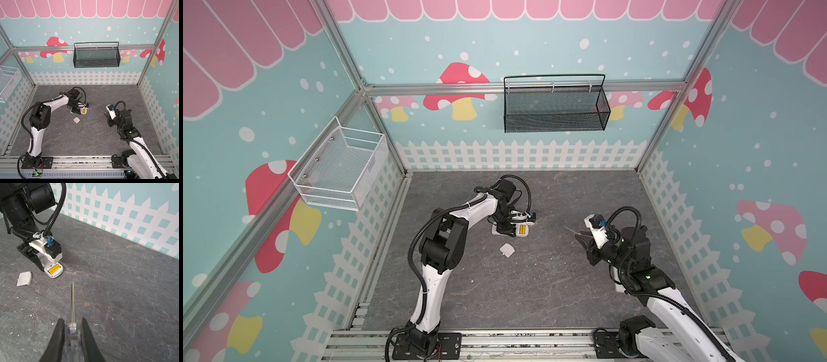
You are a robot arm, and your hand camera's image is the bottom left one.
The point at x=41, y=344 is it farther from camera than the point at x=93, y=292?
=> no
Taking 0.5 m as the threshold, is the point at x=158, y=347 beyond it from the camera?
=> no
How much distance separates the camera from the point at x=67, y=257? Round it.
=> Estimated at 0.40 m.
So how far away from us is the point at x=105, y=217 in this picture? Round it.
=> 0.54 m, roughly.
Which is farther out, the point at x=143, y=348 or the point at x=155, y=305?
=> That would be the point at x=155, y=305.
